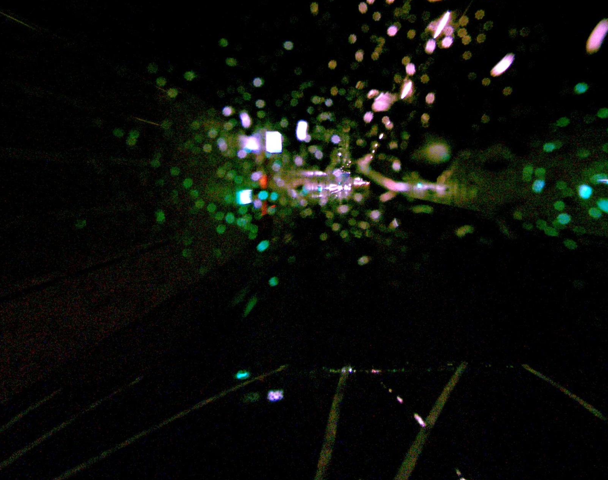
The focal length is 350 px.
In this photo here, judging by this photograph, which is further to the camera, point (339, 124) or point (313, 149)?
point (313, 149)

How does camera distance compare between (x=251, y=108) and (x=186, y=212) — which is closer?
(x=186, y=212)

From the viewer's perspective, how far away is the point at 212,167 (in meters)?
6.47

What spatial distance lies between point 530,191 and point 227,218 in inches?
402

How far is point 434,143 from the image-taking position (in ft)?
81.1

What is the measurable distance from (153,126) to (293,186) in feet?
36.9

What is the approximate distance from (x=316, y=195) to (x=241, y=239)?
66.2ft

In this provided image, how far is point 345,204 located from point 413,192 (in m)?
12.4

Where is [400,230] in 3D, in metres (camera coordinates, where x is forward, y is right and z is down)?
(11.53, 3.26, -0.28)

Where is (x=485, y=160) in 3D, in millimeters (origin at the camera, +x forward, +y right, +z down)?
(14973, 8469, -3641)

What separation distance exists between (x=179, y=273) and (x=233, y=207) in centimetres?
260

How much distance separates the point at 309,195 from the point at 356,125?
576cm

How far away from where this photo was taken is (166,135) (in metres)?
4.94

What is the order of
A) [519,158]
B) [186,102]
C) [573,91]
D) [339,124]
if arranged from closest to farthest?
[186,102] → [573,91] → [519,158] → [339,124]

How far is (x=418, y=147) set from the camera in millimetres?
31677

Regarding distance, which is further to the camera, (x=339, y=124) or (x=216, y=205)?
(x=339, y=124)

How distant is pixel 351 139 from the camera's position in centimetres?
2558

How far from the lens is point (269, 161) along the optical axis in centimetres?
1105

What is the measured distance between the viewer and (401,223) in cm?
1359

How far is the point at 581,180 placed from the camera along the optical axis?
8361mm

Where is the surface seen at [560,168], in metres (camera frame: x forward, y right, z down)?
(9.25, 7.59, -2.03)

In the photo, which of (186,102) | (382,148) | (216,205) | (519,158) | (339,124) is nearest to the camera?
(186,102)

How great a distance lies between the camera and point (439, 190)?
2426 centimetres
